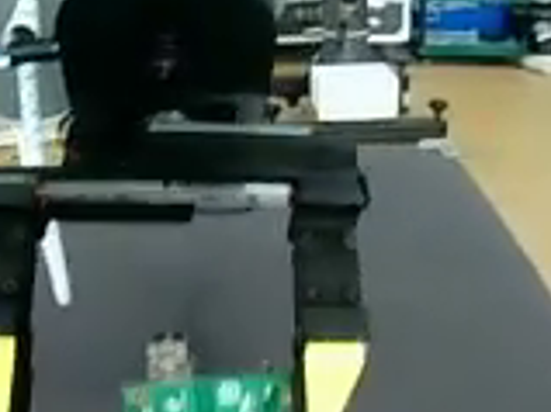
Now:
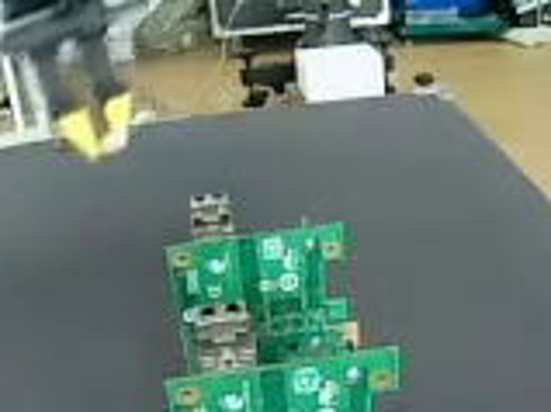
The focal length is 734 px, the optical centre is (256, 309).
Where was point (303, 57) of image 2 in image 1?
[318, 72]
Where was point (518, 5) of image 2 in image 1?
[538, 31]
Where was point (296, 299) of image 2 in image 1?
out of view
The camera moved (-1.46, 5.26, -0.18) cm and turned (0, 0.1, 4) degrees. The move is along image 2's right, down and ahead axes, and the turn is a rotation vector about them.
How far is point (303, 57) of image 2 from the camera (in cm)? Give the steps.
Match in image 1: (318, 72)
Lens distortion: too large to triangulate
Depth by eye ≈ 229.9 cm
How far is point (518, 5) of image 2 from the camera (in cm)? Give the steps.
Match in image 1: (538, 31)
Lens distortion: too large to triangulate
Depth by eye ≈ 357.5 cm
